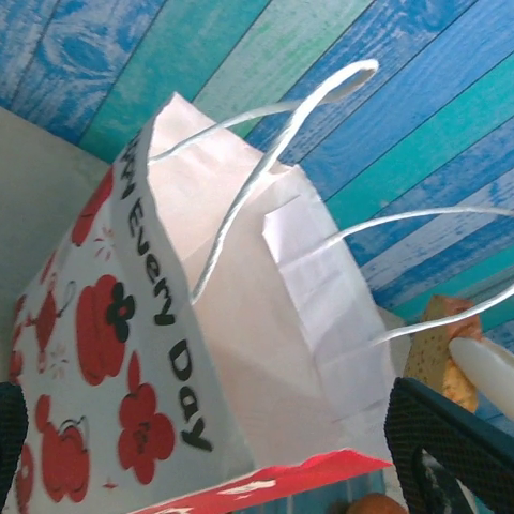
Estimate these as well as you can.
Measure the gap from the fingertips to the bag @ (180, 353). Report lengths in cm.
Roughly 6.8 centimeters.

